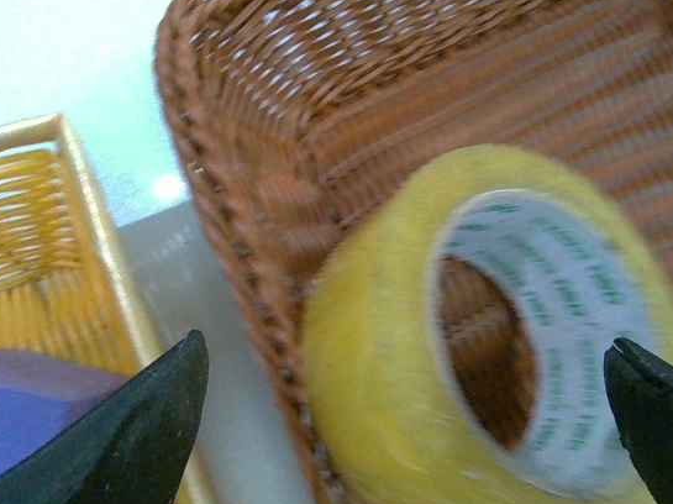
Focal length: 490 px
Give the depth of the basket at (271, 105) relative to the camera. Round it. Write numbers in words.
twenty-two centimetres
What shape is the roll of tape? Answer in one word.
Round
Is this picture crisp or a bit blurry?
A bit blurry
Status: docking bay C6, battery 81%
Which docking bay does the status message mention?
Bay C6
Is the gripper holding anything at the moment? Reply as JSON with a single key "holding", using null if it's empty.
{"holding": null}
